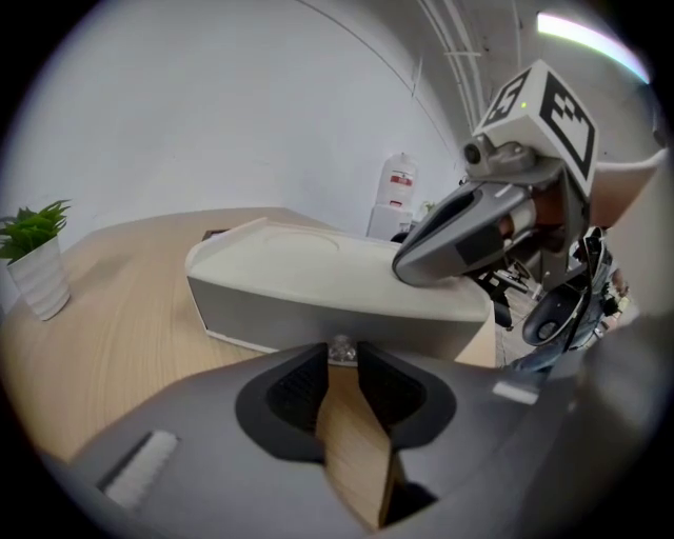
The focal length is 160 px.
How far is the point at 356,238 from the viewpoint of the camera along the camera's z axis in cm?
21.1

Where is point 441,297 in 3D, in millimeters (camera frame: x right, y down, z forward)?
(81, 23, 111)

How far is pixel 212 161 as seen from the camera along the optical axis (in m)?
0.515

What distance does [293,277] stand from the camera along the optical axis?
108 millimetres

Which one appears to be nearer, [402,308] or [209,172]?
[402,308]

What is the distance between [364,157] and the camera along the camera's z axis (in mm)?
1086

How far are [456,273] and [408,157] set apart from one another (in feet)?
4.830

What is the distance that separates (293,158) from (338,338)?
3.156 ft

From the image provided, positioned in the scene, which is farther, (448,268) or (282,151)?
(282,151)

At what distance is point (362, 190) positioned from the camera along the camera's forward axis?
1.229m

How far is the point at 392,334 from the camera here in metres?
0.103

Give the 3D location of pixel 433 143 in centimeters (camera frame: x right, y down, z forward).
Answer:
(132.9, -176.3, 170.1)

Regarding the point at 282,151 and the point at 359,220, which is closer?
the point at 282,151

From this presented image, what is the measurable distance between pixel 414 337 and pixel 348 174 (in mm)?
1209

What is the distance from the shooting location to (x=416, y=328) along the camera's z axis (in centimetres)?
10.1

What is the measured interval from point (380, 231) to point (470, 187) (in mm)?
1355

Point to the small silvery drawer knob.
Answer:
[339, 345]

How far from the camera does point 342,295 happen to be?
0.101 m
